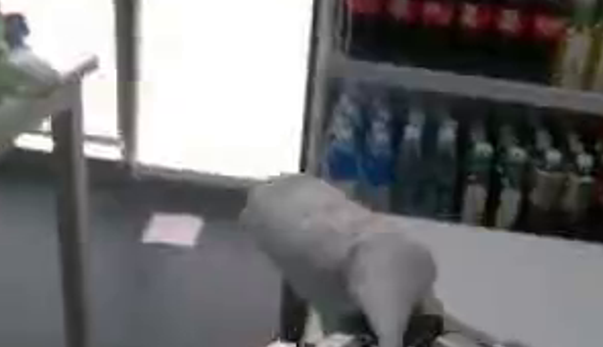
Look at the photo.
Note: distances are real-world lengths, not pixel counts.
need distance pixel [48, 286] to pixel [497, 115]
Use a full sentence.
Answer: The actual distance between pixel [48, 286] and pixel [497, 115] is close to 1.23 metres.
what depth is pixel [158, 201] at
Use a full sentence.
Answer: Relative to the camera, pixel [158, 201] sits at a depth of 2.26 metres.
I want to know how far pixel [215, 296] is from the camera. Tell me briefly.
Answer: Measured from the camera, pixel [215, 296] is 1.82 metres away.
